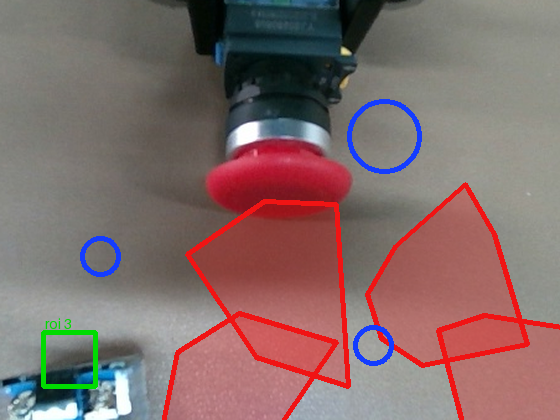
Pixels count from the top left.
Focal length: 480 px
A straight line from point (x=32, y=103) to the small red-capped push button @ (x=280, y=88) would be 3 inches long.
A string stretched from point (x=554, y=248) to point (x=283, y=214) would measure 3 inches.
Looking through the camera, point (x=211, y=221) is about 6 inches away.
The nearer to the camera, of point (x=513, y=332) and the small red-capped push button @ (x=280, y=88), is the small red-capped push button @ (x=280, y=88).
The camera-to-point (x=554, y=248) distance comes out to 6 inches.
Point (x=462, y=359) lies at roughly 6 inches from the camera.
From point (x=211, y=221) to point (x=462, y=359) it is 3 inches.
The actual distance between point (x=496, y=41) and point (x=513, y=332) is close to 4 inches.
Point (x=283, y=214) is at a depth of 6 inches.
